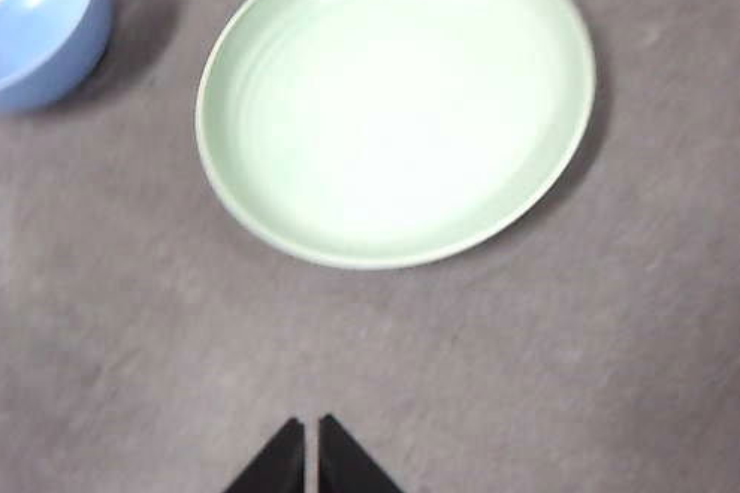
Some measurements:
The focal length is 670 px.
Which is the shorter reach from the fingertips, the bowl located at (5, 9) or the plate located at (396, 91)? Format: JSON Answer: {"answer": "plate"}
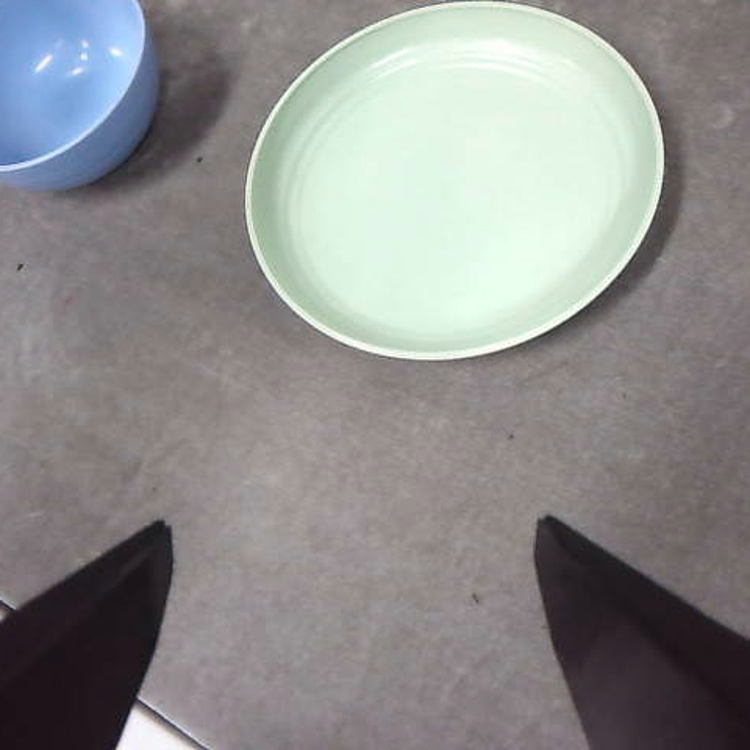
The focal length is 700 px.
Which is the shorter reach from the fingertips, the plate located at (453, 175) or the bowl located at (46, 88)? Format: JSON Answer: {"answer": "plate"}
